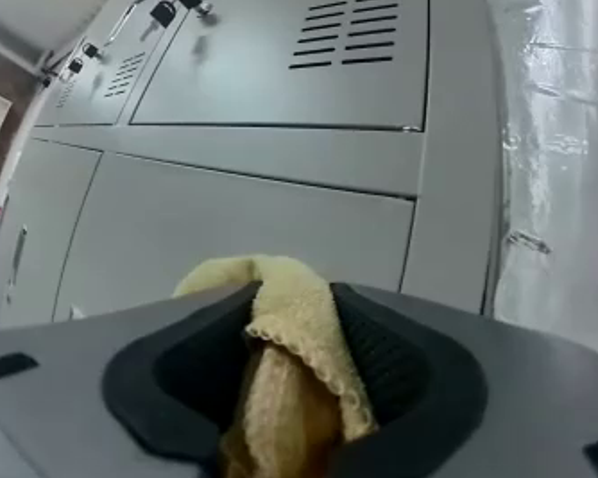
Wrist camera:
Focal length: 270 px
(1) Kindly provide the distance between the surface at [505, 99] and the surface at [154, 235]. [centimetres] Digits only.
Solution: 26.5
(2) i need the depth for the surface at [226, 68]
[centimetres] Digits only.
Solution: 17.1
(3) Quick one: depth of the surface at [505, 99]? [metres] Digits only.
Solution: 0.147
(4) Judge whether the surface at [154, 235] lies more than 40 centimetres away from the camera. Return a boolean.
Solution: False
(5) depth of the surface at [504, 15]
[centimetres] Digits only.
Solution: 14.3
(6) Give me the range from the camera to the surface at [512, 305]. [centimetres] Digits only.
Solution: 14.4
